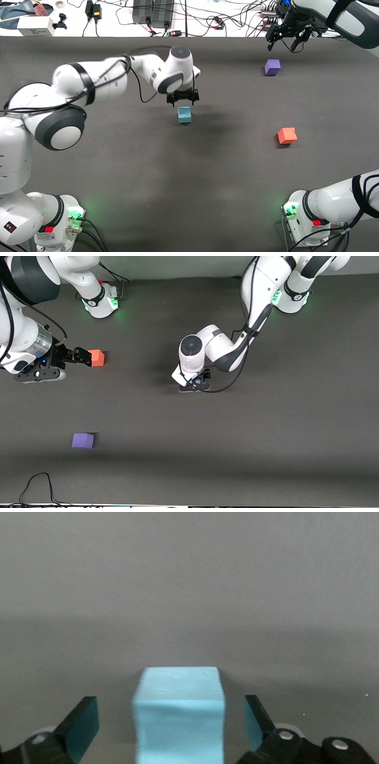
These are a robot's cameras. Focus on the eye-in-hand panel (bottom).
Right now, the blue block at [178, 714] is 0.015 m from the gripper tips.
